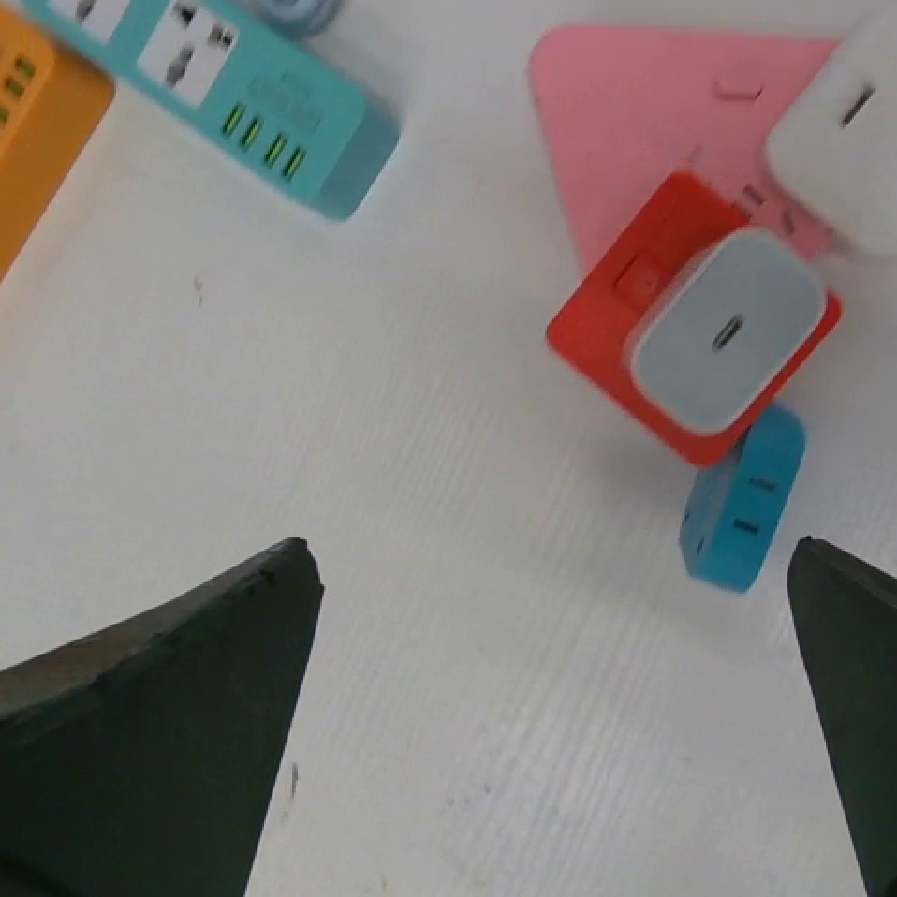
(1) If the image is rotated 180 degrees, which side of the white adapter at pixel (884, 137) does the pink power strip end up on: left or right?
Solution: right
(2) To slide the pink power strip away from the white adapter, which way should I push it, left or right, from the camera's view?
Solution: left
